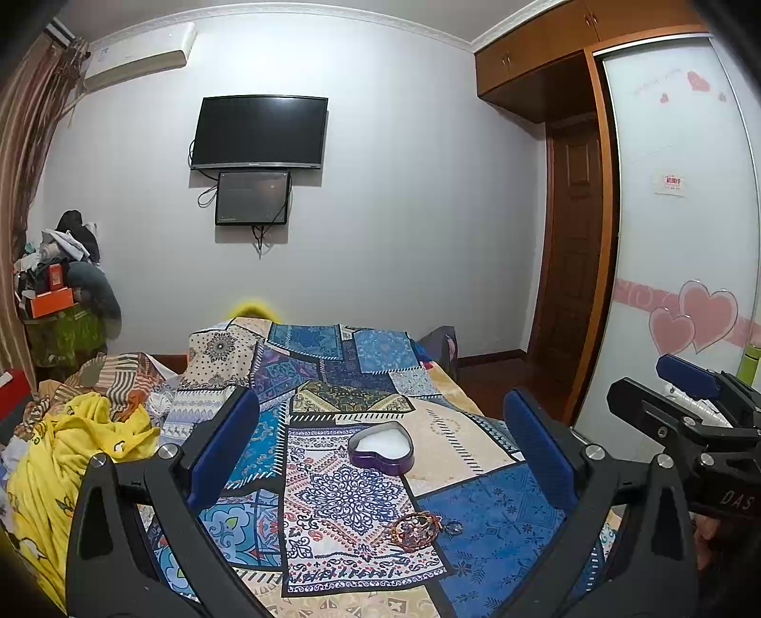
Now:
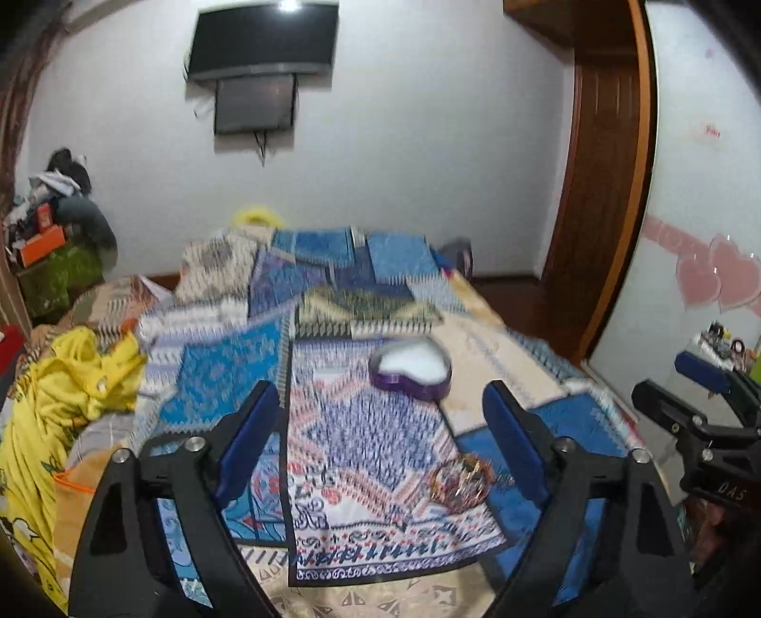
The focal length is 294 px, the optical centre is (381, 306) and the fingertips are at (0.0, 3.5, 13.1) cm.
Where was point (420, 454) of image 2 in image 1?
[385, 511]
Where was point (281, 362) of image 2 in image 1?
[279, 442]
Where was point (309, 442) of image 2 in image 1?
[300, 501]
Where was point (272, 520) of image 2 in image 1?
[271, 551]
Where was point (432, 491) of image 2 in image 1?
[392, 536]
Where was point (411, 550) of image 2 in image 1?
[373, 574]
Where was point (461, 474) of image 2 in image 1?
[415, 525]
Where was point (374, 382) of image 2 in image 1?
[352, 460]
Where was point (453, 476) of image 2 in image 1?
[409, 526]
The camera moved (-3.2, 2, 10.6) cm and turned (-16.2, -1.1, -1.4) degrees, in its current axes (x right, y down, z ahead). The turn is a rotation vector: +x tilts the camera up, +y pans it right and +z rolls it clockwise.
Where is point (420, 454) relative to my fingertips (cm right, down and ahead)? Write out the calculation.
Match in image 1: (385, 511)
Lens distortion: too large to triangulate
Depth by eye ≈ 25.8 cm
Right of the camera ≈ 3.8 cm
Down from the camera ≈ 14.4 cm
Offset = (right, down, depth) − fingertips = (3.8, 14.4, 25.8) − (0.0, 3.5, 13.1) = (3.8, 10.9, 12.7) cm
Is that point where the fingertips would close? no
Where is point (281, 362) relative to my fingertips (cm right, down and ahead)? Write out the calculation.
Match in image 1: (279, 442)
Lens distortion: too large to triangulate
Depth by eye ≈ 36.4 cm
Right of the camera ≈ -13.1 cm
Down from the camera ≈ 7.3 cm
Offset = (right, down, depth) − fingertips = (-13.1, 7.3, 36.4) − (0.0, 3.5, 13.1) = (-13.1, 3.8, 23.3) cm
Is that point where the fingertips would close? no
